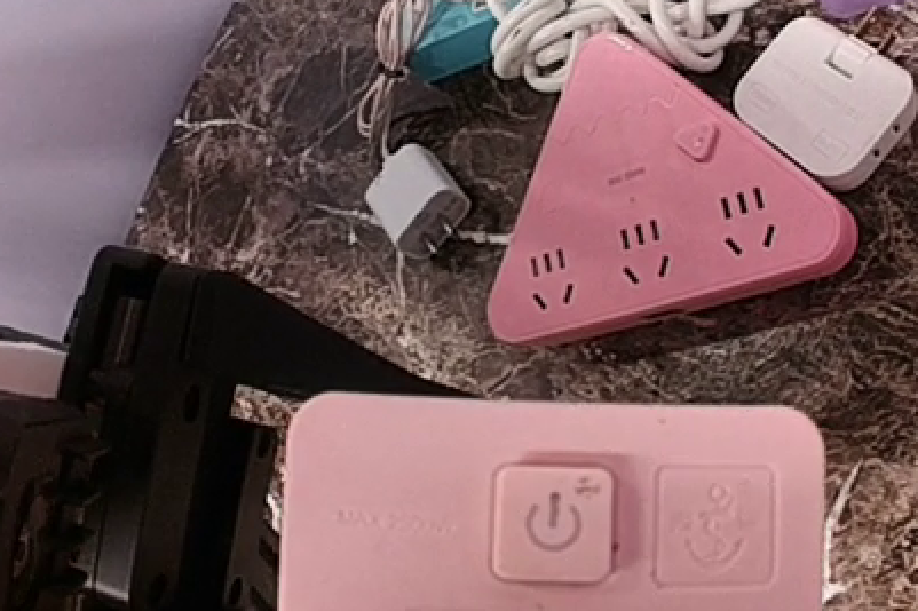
Query: Can I get the width of the power button at pixel (x=552, y=509)?
Result: Approximately 1.2 cm
Query: Which one is more distant from the lens: the power button at pixel (x=552, y=509) or the pink triangular power strip at pixel (x=660, y=211)?
Result: The pink triangular power strip
